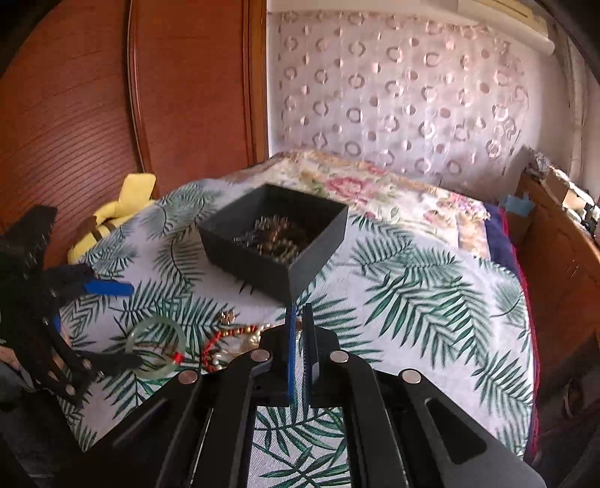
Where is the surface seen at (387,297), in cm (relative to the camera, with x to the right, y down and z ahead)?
(9.4, 4.7, 23.2)

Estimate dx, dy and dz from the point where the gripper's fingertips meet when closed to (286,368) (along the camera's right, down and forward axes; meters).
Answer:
(-0.006, 0.005, -0.054)

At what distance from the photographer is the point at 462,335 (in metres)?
0.186

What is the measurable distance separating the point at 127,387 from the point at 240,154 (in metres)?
1.353

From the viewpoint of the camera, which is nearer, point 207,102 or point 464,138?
point 207,102

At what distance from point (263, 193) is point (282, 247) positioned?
9.5cm

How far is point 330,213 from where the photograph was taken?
280mm

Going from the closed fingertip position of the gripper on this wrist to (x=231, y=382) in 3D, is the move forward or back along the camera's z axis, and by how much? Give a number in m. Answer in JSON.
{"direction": "back", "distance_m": 0.066}

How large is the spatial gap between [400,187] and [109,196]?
140.5 cm

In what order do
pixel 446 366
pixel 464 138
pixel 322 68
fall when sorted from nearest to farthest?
pixel 446 366 < pixel 464 138 < pixel 322 68

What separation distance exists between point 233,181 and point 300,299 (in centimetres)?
93.5

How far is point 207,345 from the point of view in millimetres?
188

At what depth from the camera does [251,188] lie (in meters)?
0.439

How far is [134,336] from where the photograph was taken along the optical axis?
184mm

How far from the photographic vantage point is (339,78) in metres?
1.560

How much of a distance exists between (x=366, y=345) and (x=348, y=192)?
0.949 meters

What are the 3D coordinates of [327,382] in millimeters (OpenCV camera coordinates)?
(10, 45, 71)

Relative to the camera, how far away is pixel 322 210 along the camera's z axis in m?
0.286

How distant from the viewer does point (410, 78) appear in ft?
4.233

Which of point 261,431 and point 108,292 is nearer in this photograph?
point 261,431

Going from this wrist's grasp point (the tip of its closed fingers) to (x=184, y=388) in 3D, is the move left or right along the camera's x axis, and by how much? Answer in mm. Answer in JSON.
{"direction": "left", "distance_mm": 38}

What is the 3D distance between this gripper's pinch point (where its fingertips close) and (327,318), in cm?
9.4

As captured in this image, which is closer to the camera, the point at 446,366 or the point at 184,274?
the point at 446,366

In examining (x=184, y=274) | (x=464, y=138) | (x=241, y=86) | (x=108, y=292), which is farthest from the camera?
(x=464, y=138)

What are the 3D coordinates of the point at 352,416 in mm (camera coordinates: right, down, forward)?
(15, 47, 53)

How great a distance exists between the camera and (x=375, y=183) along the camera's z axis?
3.834ft

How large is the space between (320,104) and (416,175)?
108.2 centimetres
